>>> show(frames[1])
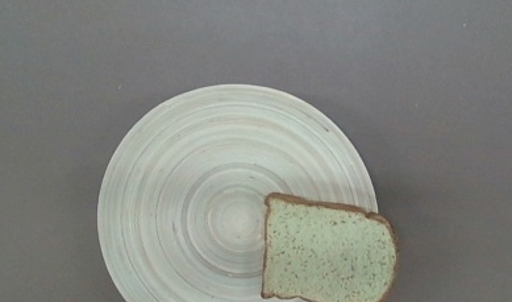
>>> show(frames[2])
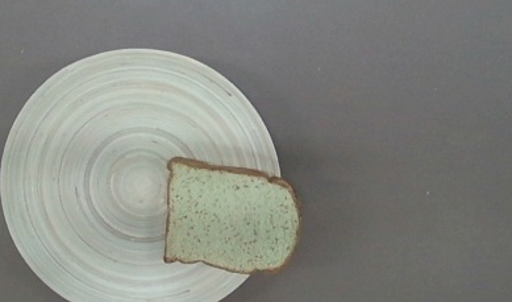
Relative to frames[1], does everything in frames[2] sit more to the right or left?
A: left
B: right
A

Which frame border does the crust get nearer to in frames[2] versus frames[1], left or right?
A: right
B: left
B

